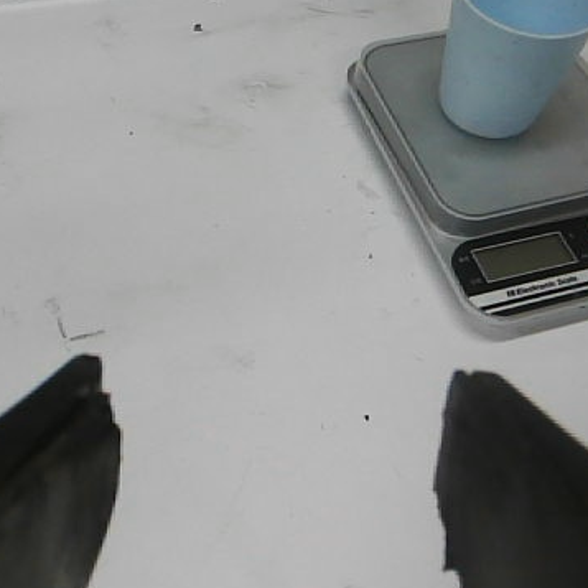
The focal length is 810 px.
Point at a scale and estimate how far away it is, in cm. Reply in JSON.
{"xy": [549, 224], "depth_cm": 44.3}
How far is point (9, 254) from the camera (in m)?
0.427
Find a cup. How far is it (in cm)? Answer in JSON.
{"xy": [527, 5], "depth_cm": 44.5}
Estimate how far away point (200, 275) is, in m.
0.430
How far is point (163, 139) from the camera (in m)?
0.488
